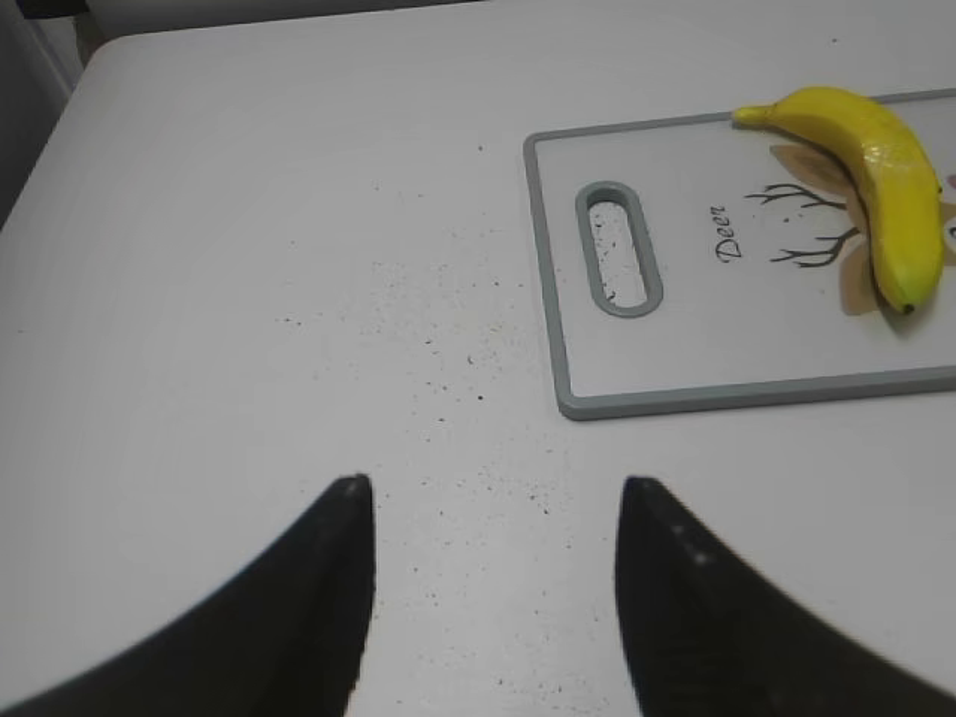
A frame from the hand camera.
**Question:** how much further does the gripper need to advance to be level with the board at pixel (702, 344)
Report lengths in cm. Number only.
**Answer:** 26.3

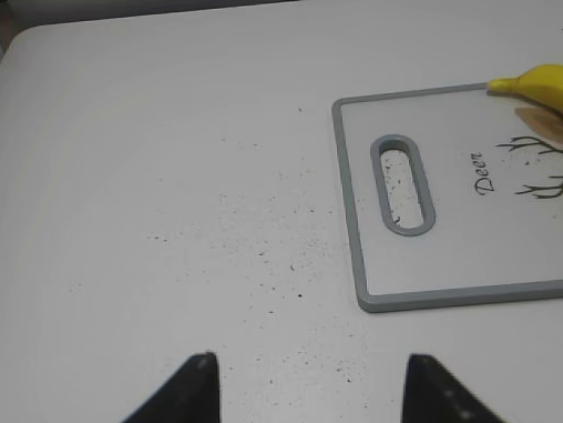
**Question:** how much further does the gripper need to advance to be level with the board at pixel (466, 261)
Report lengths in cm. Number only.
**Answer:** 25.8

